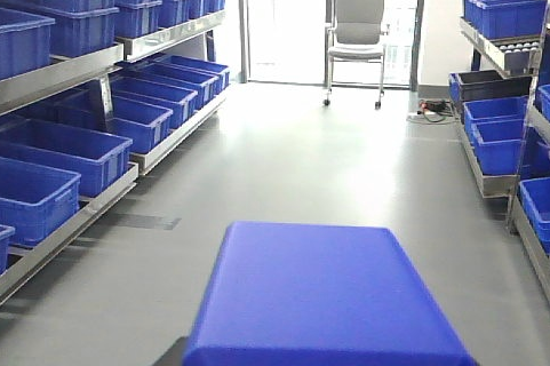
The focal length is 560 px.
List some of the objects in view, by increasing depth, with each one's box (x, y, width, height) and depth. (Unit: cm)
1. blue plastic bin: [56, 93, 117, 60]; 272.6 cm
2. blue plastic bin: [111, 77, 87, 51]; 325.6 cm

